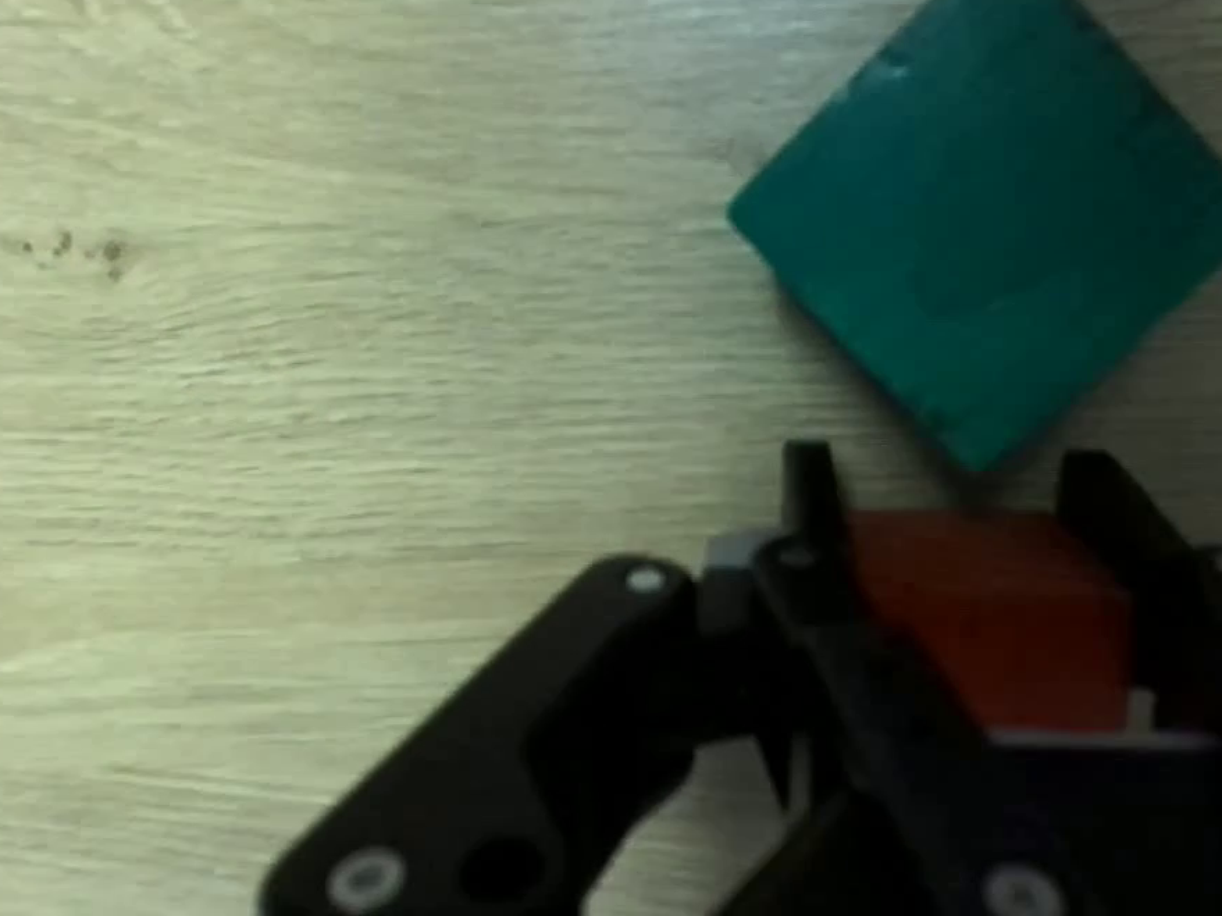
**Question:** the depth at the green block?
**Answer:** Around 4.9 inches.

**Question:** What's the actual width across the green block?
**Answer:** About 1.9 inches, judging by the image.

